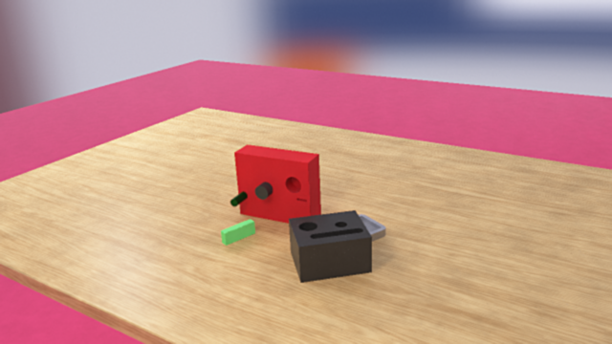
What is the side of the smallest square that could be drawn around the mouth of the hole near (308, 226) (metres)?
0.032

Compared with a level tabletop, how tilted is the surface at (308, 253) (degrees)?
90

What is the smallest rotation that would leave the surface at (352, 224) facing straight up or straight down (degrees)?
1

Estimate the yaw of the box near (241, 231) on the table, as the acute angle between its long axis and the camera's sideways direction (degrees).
40

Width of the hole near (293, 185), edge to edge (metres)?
0.034

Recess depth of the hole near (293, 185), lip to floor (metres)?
0.025

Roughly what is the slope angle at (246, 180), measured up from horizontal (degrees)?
90

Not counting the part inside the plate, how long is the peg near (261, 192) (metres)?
0.021

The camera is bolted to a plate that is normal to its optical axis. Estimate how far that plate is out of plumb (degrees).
23

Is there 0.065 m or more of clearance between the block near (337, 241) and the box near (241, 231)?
Yes

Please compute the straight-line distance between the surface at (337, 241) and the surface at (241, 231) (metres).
0.227

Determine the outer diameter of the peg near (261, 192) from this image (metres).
0.029

